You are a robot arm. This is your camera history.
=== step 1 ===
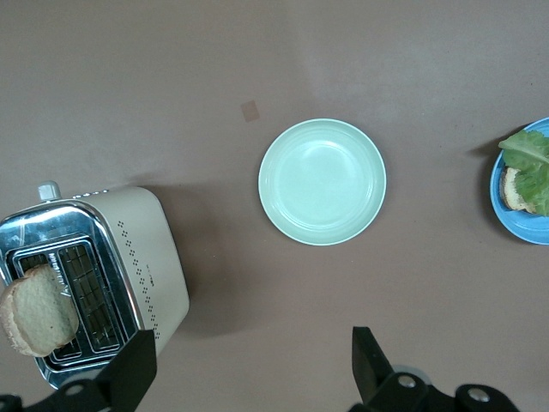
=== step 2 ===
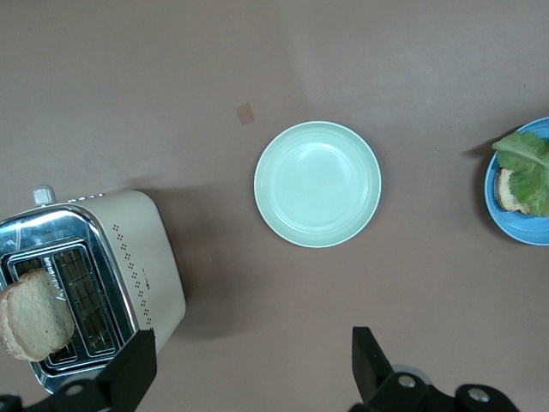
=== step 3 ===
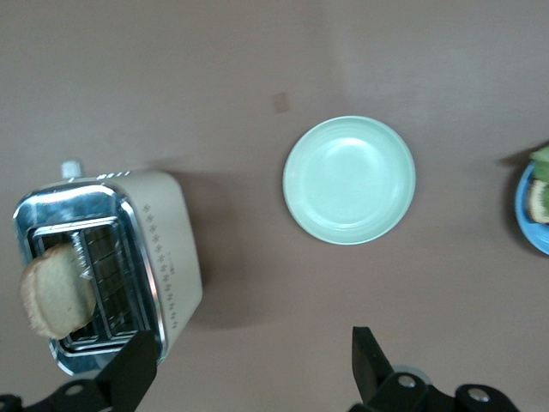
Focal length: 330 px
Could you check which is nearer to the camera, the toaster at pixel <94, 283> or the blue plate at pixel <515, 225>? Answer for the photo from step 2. The toaster
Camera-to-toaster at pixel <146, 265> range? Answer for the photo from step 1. 0.451 m
